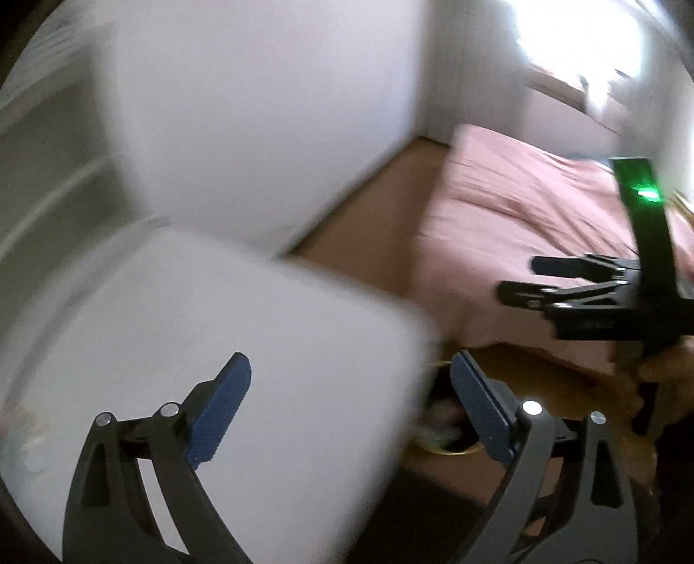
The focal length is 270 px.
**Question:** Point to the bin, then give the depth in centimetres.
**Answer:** (443, 427), 62.2 cm

